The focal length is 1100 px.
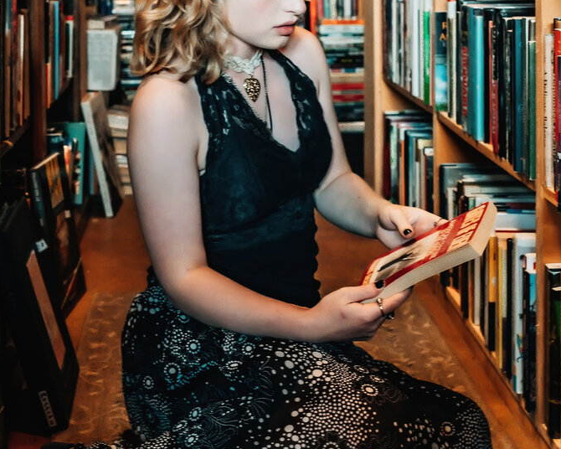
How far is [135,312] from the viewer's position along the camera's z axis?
6.10 feet

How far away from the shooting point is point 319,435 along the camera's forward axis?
5.25 feet

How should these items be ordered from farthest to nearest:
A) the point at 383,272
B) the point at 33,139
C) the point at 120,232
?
1. the point at 120,232
2. the point at 33,139
3. the point at 383,272

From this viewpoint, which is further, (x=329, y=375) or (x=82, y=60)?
(x=82, y=60)

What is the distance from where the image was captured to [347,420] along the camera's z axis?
1625mm

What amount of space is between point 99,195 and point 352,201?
2.73 metres

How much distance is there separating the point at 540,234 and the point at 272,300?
540mm

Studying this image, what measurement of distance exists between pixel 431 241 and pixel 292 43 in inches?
21.6

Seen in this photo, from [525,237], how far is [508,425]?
383 millimetres

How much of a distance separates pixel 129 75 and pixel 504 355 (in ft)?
10.2

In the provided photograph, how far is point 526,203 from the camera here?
2308 mm

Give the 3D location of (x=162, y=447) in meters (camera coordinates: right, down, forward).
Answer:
(-0.19, 0.36, 1.75)

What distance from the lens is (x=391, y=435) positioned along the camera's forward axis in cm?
166

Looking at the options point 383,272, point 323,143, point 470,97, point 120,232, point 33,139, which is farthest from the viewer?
point 120,232

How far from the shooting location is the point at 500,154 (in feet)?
7.35

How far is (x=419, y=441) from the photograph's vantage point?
1.71 meters

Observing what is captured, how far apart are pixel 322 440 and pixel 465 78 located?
1.24m

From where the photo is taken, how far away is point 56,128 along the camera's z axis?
12.5 ft

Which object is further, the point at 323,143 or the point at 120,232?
the point at 120,232

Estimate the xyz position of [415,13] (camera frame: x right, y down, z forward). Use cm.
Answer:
(39, -61, 320)

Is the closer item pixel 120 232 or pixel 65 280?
pixel 65 280

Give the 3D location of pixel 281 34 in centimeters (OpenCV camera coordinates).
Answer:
(0, -29, 169)

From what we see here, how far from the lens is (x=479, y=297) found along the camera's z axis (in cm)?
248
